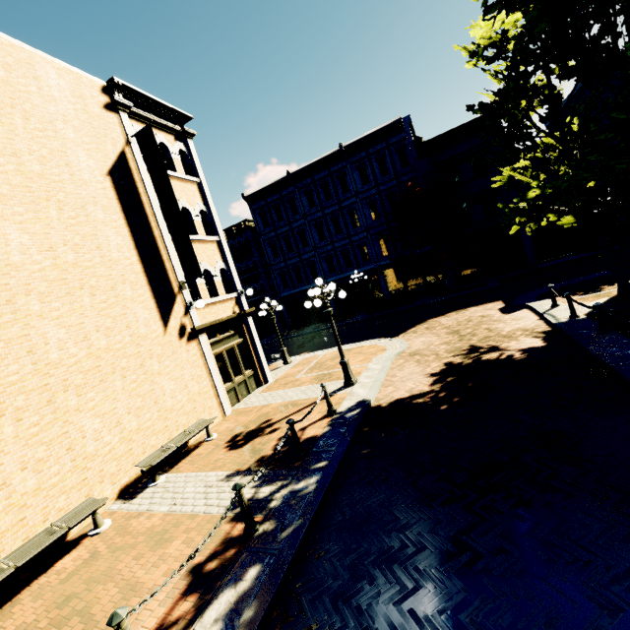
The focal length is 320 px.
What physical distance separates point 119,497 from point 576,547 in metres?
8.95

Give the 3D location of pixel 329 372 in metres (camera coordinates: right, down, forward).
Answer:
(0.58, 2.33, 12.77)

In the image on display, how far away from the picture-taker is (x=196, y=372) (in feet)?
35.0

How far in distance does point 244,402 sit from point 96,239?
289 inches

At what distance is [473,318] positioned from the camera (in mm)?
14547

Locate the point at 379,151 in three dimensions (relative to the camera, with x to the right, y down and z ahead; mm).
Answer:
(5072, -12894, 24781)

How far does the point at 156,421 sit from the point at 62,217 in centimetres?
596

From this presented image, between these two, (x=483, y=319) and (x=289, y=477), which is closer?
(x=289, y=477)

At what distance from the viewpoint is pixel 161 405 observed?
30.4 feet

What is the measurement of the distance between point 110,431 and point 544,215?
2648 cm

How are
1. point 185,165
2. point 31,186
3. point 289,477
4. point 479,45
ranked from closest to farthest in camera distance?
point 289,477 < point 31,186 < point 479,45 < point 185,165

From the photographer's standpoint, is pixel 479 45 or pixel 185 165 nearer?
pixel 479 45

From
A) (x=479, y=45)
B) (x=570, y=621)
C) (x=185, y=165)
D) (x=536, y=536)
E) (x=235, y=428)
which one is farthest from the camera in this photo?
(x=185, y=165)

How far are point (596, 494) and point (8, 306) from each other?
10.8m

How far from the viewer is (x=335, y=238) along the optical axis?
27.7 m

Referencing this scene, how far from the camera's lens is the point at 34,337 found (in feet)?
22.9

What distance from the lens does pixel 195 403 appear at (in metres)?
10.3

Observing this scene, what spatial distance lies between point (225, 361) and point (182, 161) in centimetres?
840

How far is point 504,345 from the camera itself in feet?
33.1

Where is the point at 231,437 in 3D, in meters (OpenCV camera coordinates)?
(-2.45, 3.61, 9.29)

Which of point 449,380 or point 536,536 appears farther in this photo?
point 449,380

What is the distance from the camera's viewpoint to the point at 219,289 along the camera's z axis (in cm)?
1280

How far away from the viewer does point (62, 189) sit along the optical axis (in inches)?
325
